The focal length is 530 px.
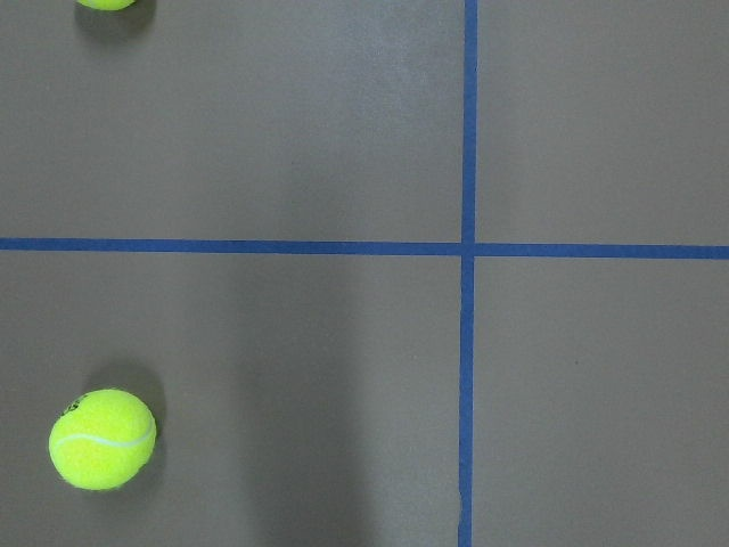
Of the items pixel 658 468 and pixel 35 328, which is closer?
pixel 658 468

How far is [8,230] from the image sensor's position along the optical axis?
0.426 metres

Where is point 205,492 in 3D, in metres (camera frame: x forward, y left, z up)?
(0.406, 0.123, -0.171)

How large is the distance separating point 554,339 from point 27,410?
416 millimetres

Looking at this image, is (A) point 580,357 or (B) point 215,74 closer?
(A) point 580,357

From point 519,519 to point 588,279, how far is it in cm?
18.7

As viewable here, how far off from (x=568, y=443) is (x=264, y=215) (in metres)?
0.290

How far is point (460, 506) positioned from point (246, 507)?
0.163m

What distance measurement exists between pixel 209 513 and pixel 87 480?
0.098 metres

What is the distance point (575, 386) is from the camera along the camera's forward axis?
39.5 centimetres

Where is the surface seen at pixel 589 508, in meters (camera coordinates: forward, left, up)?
(0.390, -0.167, -0.177)

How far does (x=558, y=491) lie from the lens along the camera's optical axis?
1.287ft

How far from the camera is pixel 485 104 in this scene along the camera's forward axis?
0.410 metres

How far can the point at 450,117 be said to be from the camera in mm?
411

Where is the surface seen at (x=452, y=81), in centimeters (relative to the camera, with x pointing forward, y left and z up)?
(41.2, -6.9, 14.9)

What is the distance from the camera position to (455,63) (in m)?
0.413

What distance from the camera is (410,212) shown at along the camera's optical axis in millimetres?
409

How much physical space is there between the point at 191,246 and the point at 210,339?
7.4 cm

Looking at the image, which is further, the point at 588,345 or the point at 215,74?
the point at 215,74

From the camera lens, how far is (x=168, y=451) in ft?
1.342

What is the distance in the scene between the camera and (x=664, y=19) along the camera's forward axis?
405mm
